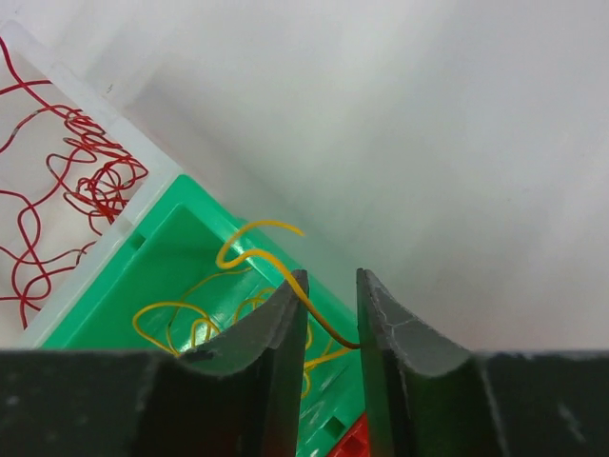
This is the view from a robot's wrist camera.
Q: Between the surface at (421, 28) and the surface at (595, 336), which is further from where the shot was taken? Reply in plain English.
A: The surface at (421, 28) sits farther back.
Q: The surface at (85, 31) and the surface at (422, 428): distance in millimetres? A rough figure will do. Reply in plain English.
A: 333 millimeters
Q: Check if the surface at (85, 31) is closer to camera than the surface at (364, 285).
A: Nope
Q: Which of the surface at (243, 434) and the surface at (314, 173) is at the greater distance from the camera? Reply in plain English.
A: I'd go with the surface at (314, 173).
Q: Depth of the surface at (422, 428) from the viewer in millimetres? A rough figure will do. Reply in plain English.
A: It's roughly 54 millimeters from the lens.
